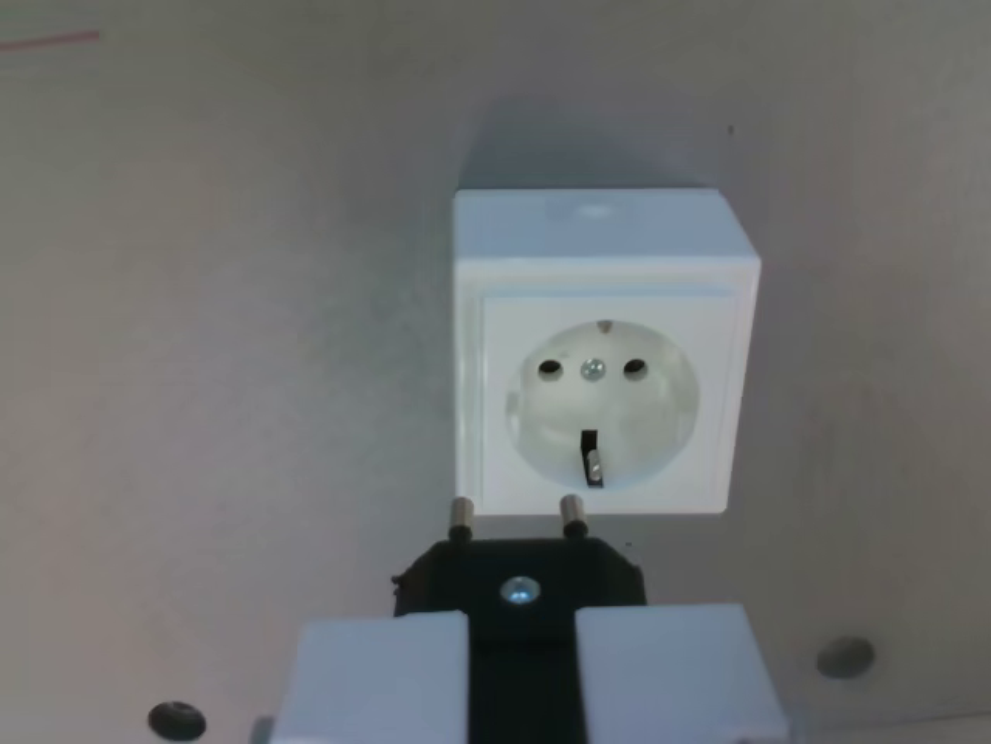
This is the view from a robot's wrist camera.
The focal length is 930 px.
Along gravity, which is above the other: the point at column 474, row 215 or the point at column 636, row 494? point at column 636, row 494
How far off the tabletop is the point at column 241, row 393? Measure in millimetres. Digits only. 0
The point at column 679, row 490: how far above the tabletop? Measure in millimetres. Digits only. 51
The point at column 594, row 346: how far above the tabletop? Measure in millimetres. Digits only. 36
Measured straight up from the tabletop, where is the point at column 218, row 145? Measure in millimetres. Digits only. 0
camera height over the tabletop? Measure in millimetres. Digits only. 223
